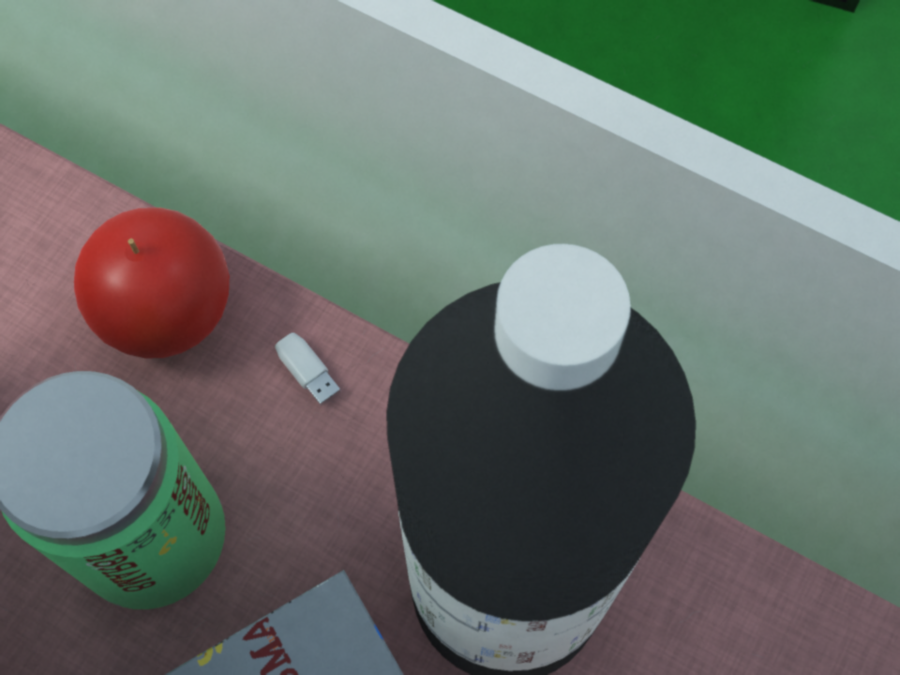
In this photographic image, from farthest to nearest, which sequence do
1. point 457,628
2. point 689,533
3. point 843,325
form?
point 689,533 → point 843,325 → point 457,628

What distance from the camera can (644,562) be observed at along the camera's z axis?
0.57 m

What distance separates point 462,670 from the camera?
55.1 centimetres

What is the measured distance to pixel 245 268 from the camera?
0.63 m

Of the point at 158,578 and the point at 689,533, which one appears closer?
the point at 158,578

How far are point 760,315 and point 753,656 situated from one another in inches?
6.04

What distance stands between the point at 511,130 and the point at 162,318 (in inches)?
7.00

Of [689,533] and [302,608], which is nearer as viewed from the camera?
[302,608]

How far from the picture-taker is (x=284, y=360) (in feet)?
1.97

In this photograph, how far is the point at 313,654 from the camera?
487 millimetres

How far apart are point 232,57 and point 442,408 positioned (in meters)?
0.36

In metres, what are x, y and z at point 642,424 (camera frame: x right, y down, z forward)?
(0.049, 0.022, 0.317)

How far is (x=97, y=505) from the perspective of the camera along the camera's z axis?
1.463 ft

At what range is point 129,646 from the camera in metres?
0.56

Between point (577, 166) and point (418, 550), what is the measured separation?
8.47 inches

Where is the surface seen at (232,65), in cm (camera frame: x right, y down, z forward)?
(-11.2, -14.0, 63.7)

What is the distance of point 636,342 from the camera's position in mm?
317
